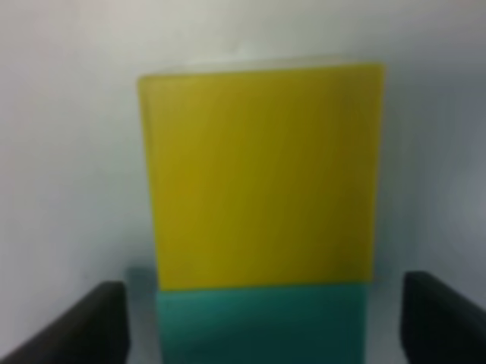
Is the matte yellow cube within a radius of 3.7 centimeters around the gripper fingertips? no
